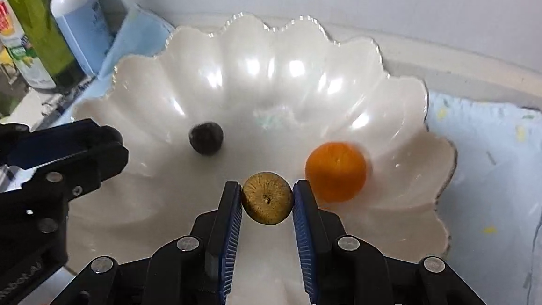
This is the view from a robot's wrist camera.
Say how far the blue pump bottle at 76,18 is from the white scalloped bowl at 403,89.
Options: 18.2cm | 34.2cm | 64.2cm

34.2cm

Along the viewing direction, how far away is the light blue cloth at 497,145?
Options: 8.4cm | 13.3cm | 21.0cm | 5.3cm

21.0cm

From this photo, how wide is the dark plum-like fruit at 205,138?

2.9cm

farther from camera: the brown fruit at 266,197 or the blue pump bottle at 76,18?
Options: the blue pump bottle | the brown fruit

the blue pump bottle

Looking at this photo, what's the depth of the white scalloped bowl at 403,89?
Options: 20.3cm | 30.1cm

20.3cm

